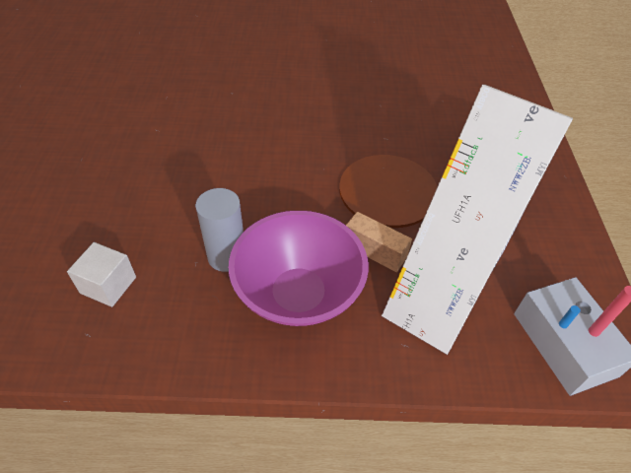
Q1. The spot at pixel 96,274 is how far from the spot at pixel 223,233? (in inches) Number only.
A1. 4

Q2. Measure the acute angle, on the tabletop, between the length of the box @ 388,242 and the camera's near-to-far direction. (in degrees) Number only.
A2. 58

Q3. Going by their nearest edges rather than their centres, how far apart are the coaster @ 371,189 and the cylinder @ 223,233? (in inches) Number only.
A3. 4

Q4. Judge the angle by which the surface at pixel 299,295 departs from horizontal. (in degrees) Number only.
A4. 0

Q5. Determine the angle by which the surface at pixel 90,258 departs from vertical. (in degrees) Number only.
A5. 90

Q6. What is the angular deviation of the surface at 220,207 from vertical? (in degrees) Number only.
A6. 90

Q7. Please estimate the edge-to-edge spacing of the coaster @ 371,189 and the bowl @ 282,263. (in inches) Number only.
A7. 2

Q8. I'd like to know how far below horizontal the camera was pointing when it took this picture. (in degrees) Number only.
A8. 51

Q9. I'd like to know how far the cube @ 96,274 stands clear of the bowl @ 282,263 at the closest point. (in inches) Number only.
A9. 3

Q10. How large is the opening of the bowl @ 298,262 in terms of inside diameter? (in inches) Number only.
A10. 4

